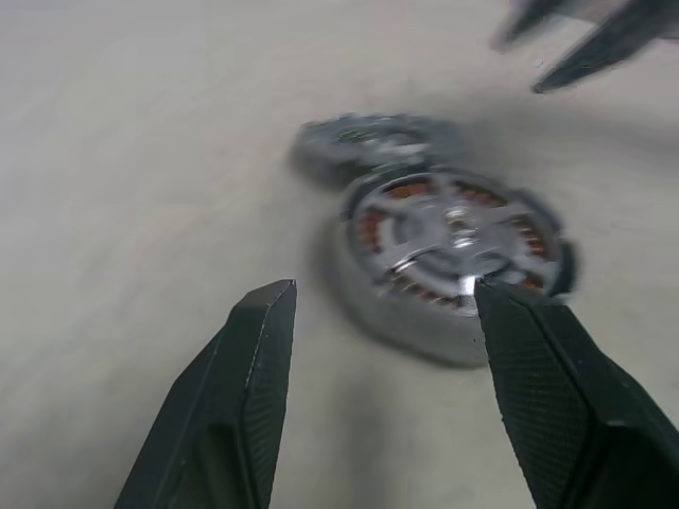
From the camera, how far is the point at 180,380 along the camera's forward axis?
0.066 meters

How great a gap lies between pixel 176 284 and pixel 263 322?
4.06 inches

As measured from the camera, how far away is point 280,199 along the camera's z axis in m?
0.205

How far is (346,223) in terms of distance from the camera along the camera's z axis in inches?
6.48

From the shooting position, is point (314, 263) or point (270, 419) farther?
point (314, 263)

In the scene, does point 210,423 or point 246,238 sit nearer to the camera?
point 210,423

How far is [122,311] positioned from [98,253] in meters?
0.033

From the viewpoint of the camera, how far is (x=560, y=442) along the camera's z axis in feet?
0.210

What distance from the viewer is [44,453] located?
0.379ft

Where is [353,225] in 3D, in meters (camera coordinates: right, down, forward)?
(0.005, -0.012, 0.163)

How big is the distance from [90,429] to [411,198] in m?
0.139

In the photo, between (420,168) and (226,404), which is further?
(420,168)

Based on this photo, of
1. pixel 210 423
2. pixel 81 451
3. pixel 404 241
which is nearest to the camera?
pixel 210 423

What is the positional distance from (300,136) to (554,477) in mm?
213

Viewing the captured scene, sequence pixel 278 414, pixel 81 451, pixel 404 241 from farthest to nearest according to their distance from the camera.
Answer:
pixel 404 241 → pixel 81 451 → pixel 278 414

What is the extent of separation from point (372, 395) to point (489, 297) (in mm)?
59

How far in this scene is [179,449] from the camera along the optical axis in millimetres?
56

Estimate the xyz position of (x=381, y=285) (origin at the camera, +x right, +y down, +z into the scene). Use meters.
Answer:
(0.014, 0.010, 0.144)

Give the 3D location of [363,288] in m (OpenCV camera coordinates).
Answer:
(0.008, 0.012, 0.149)

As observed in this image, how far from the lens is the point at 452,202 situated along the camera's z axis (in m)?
0.176

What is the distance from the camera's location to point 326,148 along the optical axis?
21.1 centimetres

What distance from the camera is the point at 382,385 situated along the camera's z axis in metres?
0.139

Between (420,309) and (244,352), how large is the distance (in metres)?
0.082
